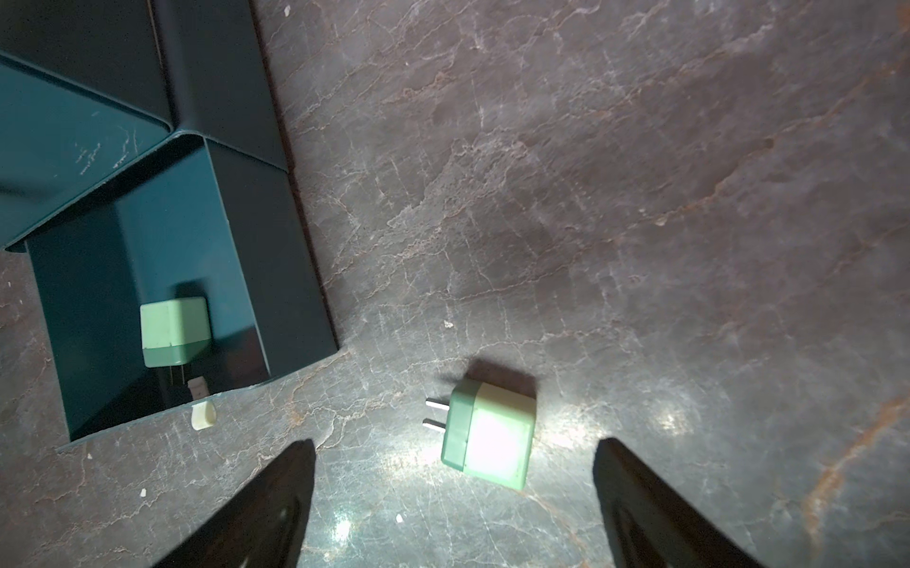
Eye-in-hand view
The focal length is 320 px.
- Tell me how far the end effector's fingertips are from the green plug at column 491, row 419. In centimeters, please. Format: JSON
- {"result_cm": 7.5}
